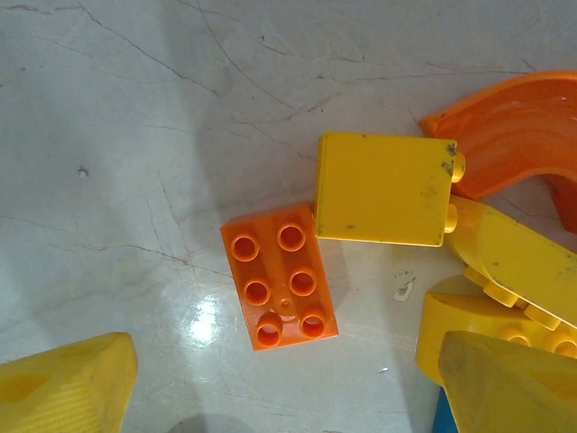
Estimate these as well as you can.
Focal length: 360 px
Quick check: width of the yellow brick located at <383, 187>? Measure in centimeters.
3.8 cm
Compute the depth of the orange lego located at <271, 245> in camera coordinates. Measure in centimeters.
12.1 cm
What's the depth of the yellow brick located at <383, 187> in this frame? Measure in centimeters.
10.3 cm
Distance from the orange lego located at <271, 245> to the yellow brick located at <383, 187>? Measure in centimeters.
4.2 cm
